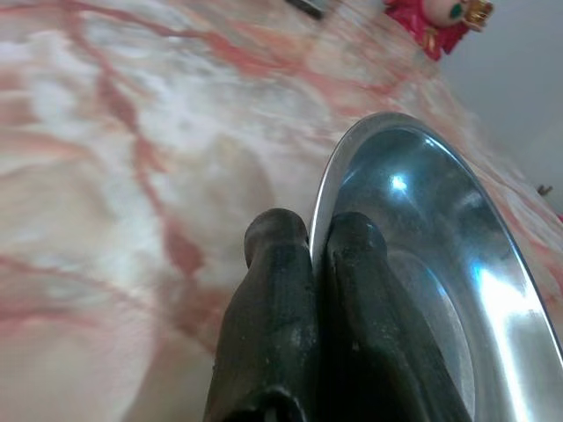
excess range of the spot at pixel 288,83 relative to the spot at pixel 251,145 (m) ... 0.080
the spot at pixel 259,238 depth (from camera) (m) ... 0.086
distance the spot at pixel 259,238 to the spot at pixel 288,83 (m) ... 0.243
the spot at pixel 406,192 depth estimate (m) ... 0.185
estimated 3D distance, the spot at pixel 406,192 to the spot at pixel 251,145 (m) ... 0.096
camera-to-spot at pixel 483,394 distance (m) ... 0.178
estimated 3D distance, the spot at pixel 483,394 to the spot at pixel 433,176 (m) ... 0.113
